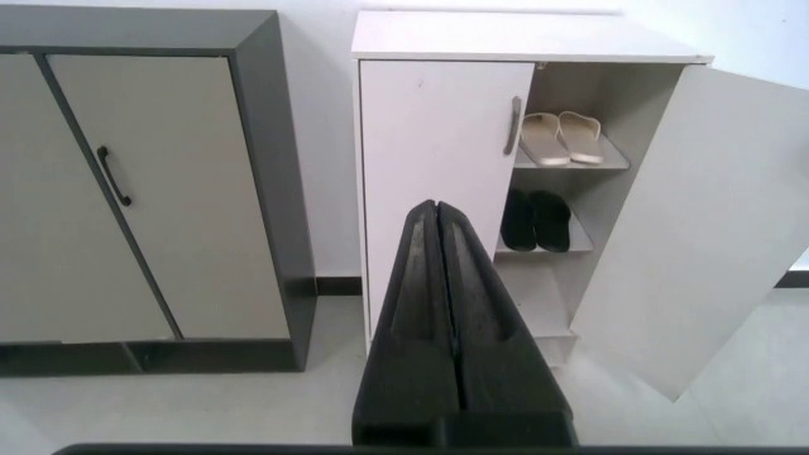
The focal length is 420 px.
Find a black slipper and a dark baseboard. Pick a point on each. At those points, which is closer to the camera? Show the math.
Black slipper: pixel (551, 210), depth ≈ 90.2 cm
Dark baseboard: pixel (333, 285), depth ≈ 116.3 cm
Comparison: 90.2 < 116.3
Answer: black slipper
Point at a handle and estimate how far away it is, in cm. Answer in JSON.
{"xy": [103, 152], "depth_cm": 62.6}
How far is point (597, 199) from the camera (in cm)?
82.8
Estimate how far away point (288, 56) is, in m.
0.802
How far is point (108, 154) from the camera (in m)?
0.633
